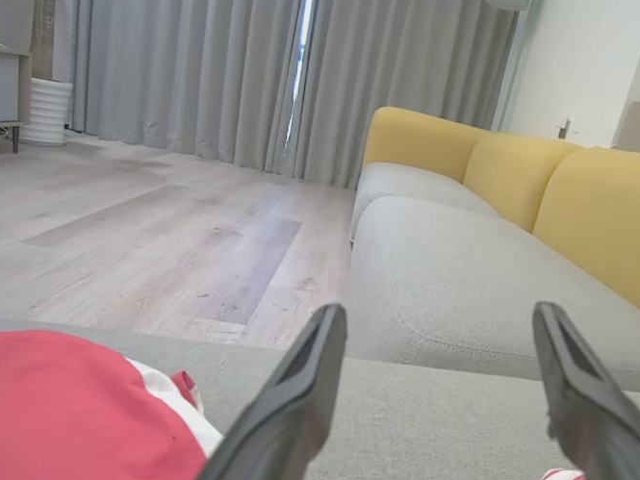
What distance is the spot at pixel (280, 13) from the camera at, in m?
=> I'd estimate 3.477 meters.
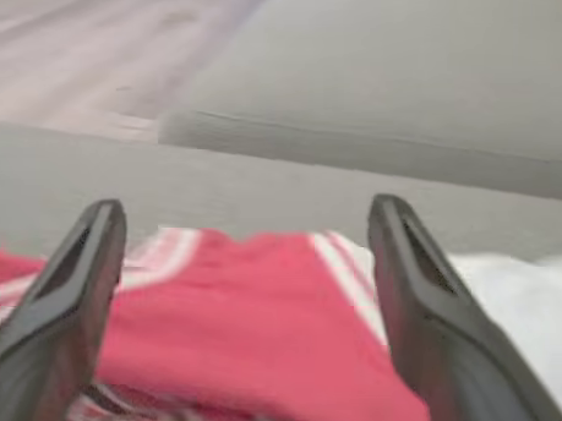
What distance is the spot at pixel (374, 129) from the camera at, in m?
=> I'd estimate 0.538 meters.
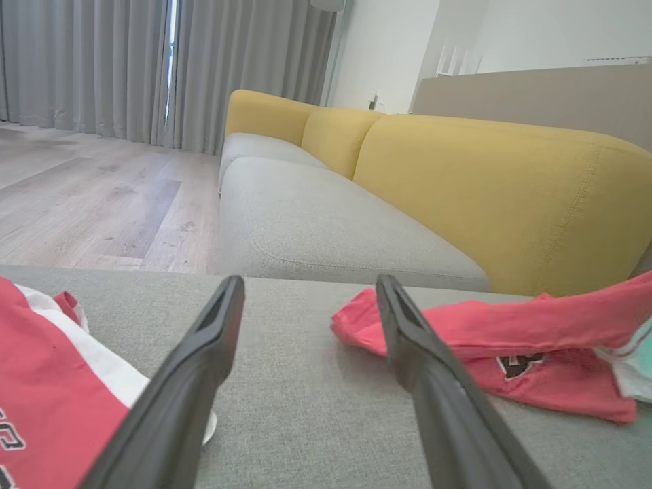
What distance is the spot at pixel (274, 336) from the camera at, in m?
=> I'd estimate 0.288 meters.
